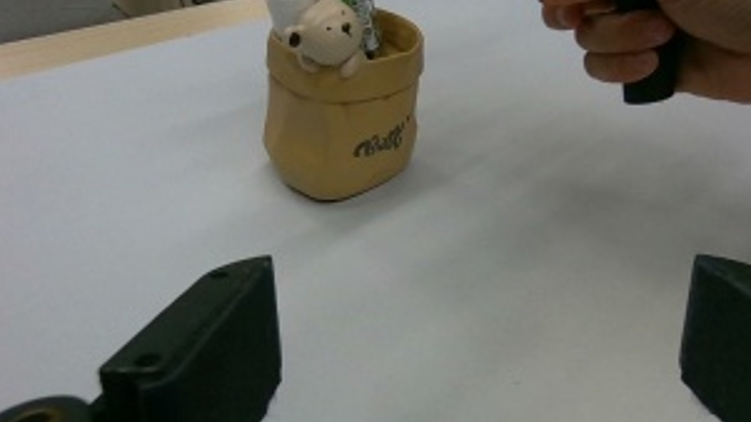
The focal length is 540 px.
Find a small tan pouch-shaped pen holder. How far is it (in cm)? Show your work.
Pixel: (340, 121)
Edges: (268, 104), (415, 104)
Size in pixels = 415 - 268 = 147 px
Real size ≈ 7.5 cm
Distance = focal length · real size / size in pixels = 540 · 7.5 / 147 = 27.6 cm
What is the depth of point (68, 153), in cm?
29.5
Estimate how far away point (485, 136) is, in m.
0.361
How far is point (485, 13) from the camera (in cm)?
51.8
